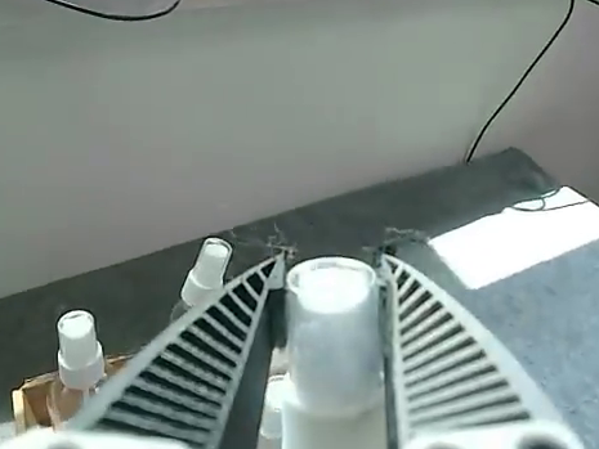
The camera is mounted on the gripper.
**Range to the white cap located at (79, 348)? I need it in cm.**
29.5 cm

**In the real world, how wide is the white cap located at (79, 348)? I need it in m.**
0.021 m

